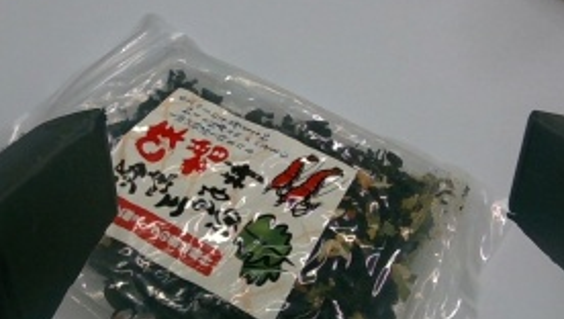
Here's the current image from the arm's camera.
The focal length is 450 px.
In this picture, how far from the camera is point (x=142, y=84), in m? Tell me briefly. Roughly 0.281 meters.
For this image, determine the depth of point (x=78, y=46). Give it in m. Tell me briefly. 0.311 meters.
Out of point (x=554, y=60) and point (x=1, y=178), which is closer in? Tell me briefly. point (x=1, y=178)
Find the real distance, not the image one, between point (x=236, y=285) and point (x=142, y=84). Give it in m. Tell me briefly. Somewhere around 0.151 meters.
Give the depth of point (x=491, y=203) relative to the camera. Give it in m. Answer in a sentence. It's 0.266 meters away.
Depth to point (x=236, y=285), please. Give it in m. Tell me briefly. About 0.193 meters.
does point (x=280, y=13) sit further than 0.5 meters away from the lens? No
